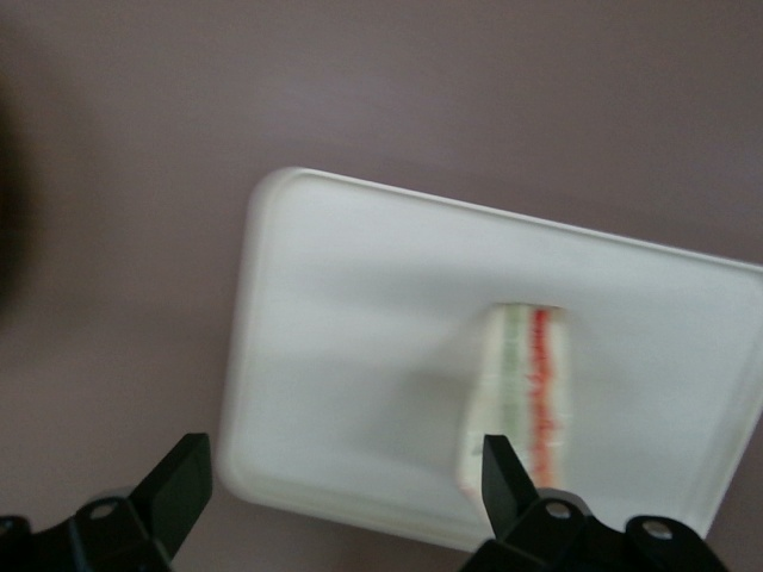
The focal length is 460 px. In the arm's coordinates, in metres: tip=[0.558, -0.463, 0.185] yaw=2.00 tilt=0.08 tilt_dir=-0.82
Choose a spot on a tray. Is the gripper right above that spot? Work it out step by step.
Tray: at (347, 310)
Where the gripper would land: (387, 314)
Error right in the picture ≈ -0.031 m
Error up in the picture ≈ 0.003 m
Picture right, in the arm's axes = (cos(yaw), sin(yaw)) = (cos(2.00), sin(2.00)) = (-0.416, 0.909)
Picture up, in the arm's axes = (-sin(yaw), cos(yaw)) = (-0.909, -0.416)
Move = error right × picture right + error up × picture up = -0.031 × (-0.416, 0.909) + 0.003 × (-0.909, -0.416) = (0.010, -0.029) m
Target = tip + move = (0.558, -0.463) + (0.010, -0.029) = (0.568, -0.492) m
Distance to move = √(0.010² + (-0.029)²) = 0.031 m
Lined up (within 0.02 m)? 0.031 ≥ 0.02, so no
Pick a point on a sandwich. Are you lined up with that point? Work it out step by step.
Sandwich: at (531, 381)
Where the gripper would land: (387, 314)
Error right in the picture ≈ 0.101 m
Error up in the picture ≈ -0.042 m
Picture right, in the arm's axes = (cos(yaw), sin(yaw)) = (cos(2.00), sin(2.00)) = (-0.416, 0.909)
Picture up, in the arm's axes = (-sin(yaw), cos(yaw)) = (-0.909, -0.416)
Move = error right × picture right + error up × picture up = 0.101 × (-0.416, 0.909) + (-0.042) × (-0.909, -0.416) = (-0.004, 0.109) m
Target = tip + move = (0.558, -0.463) + (-0.004, 0.109) = (0.554, -0.354) m
Distance to move = √((-0.004)² + 0.109²) = 0.109 m
Lined up (within 0.02 m)? 0.109 ≥ 0.02, so no
